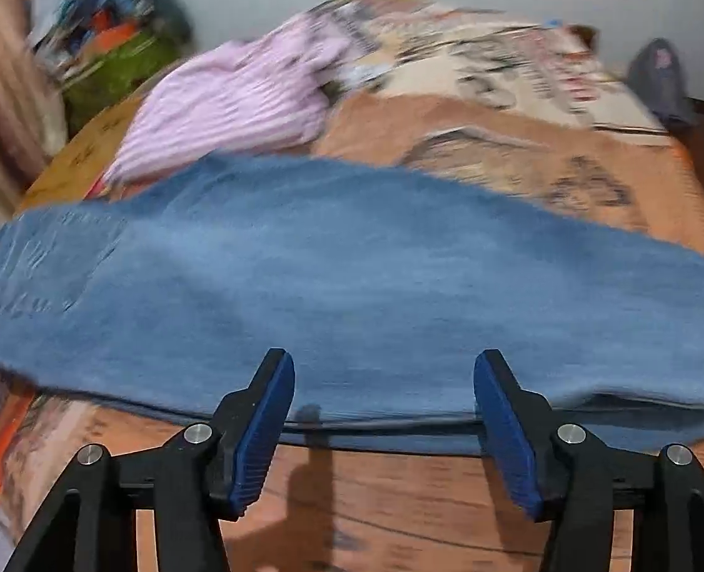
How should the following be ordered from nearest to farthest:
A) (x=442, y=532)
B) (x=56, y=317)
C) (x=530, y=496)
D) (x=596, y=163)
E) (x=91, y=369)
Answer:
(x=530, y=496) < (x=442, y=532) < (x=91, y=369) < (x=56, y=317) < (x=596, y=163)

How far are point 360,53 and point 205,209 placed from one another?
0.486 meters

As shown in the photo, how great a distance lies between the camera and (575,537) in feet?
0.149

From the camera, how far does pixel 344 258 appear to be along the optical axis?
21.4 cm

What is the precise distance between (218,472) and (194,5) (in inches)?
77.50

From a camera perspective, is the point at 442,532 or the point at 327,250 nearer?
the point at 442,532

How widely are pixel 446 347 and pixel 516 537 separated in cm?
8.8

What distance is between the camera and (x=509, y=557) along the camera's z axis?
0.350 feet

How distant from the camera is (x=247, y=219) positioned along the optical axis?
0.251 meters

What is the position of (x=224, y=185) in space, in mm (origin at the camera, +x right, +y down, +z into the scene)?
(-99, -76, 278)

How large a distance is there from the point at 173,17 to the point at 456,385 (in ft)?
6.275

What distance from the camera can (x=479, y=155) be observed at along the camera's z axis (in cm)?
32.4

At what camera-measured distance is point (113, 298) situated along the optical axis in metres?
0.218

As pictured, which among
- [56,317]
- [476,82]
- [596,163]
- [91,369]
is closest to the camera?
[91,369]

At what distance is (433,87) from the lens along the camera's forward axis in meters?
0.385

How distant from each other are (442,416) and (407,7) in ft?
2.703

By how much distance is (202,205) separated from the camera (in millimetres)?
268

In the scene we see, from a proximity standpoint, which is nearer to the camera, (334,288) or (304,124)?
(334,288)

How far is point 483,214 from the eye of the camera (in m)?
0.229

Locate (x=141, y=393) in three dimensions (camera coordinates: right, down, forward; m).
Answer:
(-0.101, 0.052, 0.160)

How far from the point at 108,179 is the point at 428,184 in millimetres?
437

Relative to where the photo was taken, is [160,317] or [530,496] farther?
[160,317]

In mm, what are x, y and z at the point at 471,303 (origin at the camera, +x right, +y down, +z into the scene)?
(59, 9, 184)
